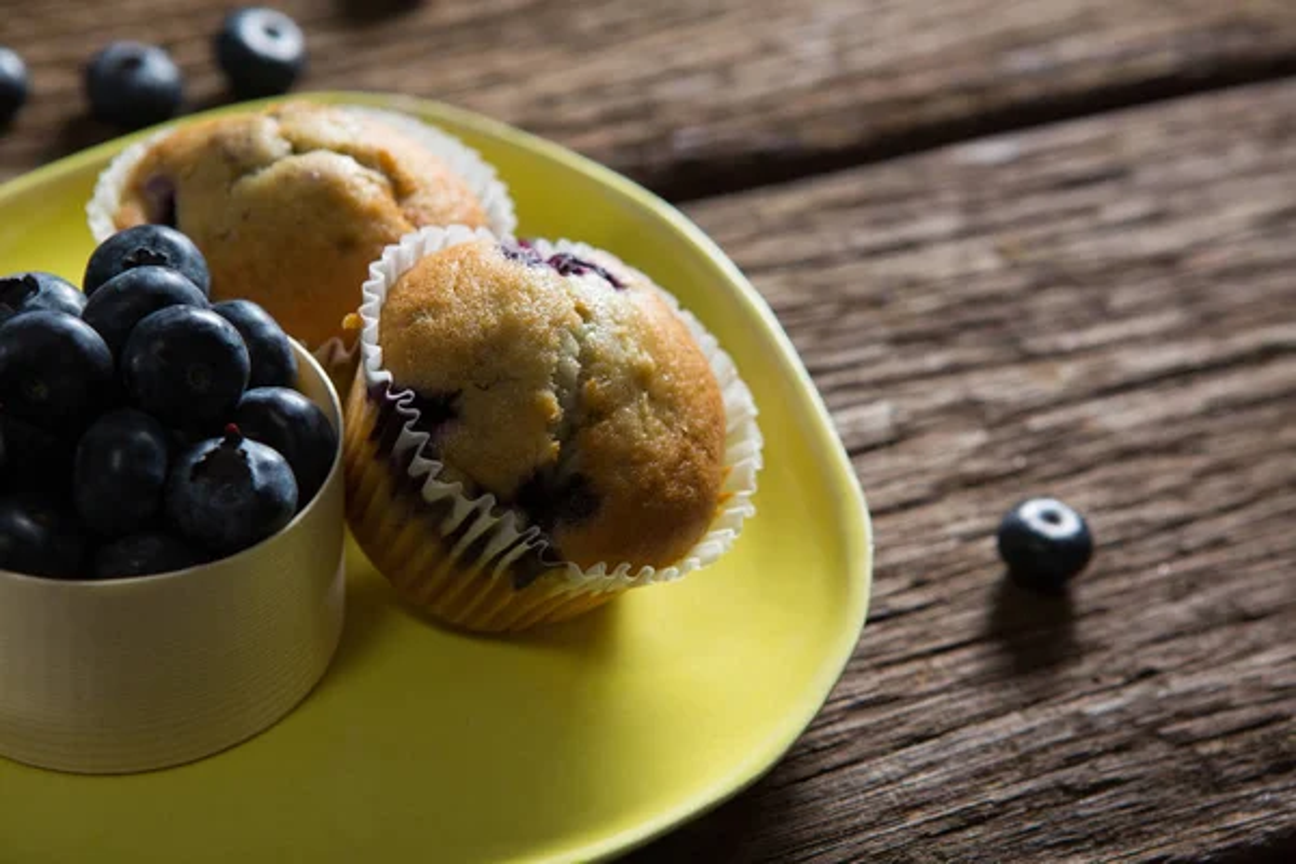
Prompt: What's farther from the viewpoint: the spot at pixel (50, 433) or the muffin in paper liner @ (398, 122)? Answer in a sentence.
Response: I think the muffin in paper liner @ (398, 122).

Prompt: What's the camera depth reading for the spot at pixel (96, 368) (centimetres)? Answer in a sentence.
Response: It's 27.0 cm away.

Prompt: distance camera the spot at pixel (1037, 595)
I need it in centimetres. Answer in a sentence.
Response: The spot at pixel (1037, 595) sits about 33.6 cm away.

Prompt: Quick one: depth of the spot at pixel (1014, 305) (centimetres)? Tell me briefly.
Response: About 38.7 cm.

Prompt: Find the distance between the spot at pixel (50, 433) and the muffin in paper liner @ (398, 122). I need it in centimetres. Answer in a sentence.
Response: They're about 10.6 cm apart.

